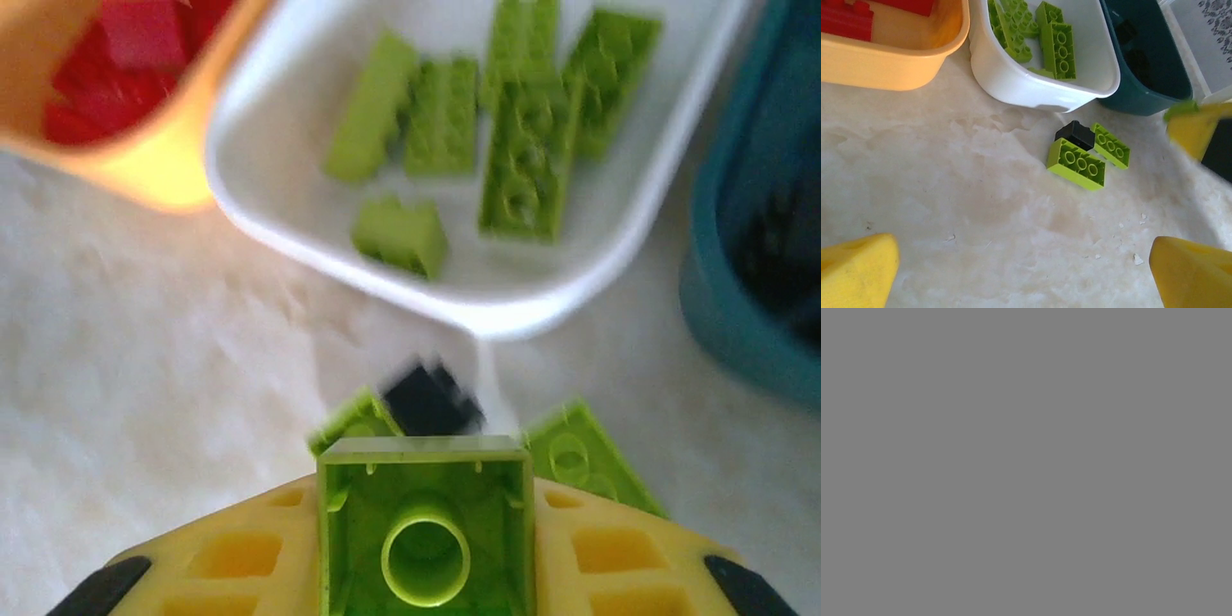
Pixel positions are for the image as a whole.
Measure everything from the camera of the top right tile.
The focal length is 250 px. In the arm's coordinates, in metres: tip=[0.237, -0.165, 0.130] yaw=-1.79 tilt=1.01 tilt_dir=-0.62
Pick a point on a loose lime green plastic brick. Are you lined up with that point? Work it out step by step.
Loose lime green plastic brick: pixel (1076, 164)
Going straight down, the gripper lands at: (939, 260)
Offset right in the picture ≈ 0.119 m
Offset up in the picture ≈ 0.095 m
Picture right, in the arm's axes = (cos(yaw), sin(yaw)) = (cos(-1.79), sin(-1.79)) = (-0.217, -0.976)
Picture up, in the arm's axes = (-sin(yaw), cos(yaw)) = (0.976, -0.217)
Move = offset right * picture right + offset up * picture up = 0.119 * (-0.217, -0.976) + 0.095 * (0.976, -0.217) = (0.067, -0.137) m
Target = tip + move = (0.237, -0.165) + (0.067, -0.137) = (0.304, -0.302) m
Distance to move = sqrt(0.067^2 + (-0.137)^2) = 0.153 m
Lined up (within 0.02 m)? 0.153 >= 0.02, so no
